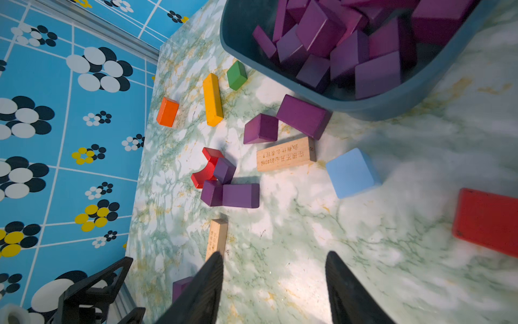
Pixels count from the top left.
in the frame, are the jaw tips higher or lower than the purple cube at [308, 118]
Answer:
lower
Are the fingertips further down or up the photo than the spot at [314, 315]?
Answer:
up
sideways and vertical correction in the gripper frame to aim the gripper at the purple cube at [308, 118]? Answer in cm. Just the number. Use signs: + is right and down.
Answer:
[+3.9, -3.9]
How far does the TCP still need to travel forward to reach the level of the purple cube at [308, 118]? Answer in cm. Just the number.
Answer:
12.2
